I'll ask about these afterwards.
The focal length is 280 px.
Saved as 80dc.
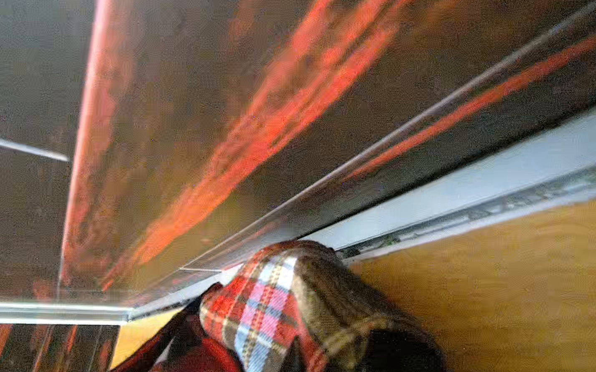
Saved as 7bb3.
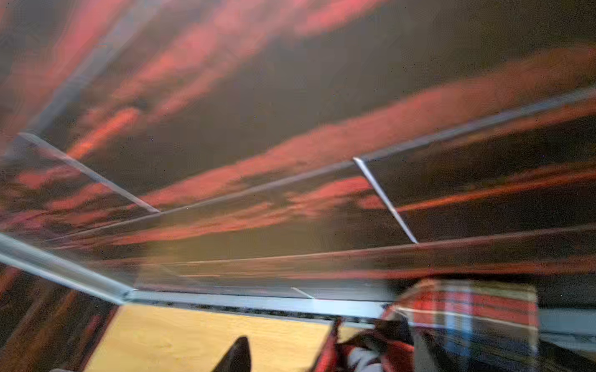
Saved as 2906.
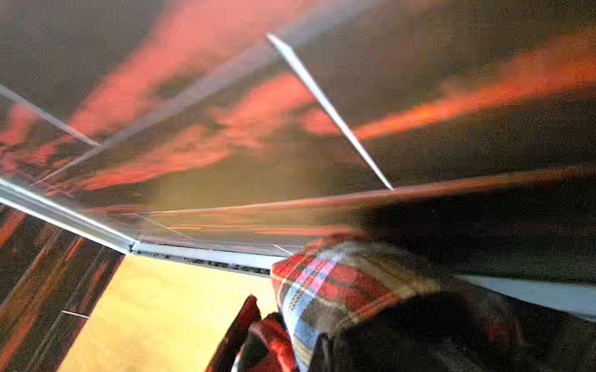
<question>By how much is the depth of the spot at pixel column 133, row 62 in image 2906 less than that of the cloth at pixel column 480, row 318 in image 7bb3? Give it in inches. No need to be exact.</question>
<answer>3 inches</answer>
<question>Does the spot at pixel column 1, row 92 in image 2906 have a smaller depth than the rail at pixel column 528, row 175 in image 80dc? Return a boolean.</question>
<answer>false</answer>
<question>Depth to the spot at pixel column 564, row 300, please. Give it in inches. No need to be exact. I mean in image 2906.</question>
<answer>about 9 inches</answer>
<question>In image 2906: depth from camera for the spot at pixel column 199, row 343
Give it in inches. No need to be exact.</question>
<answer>about 18 inches</answer>
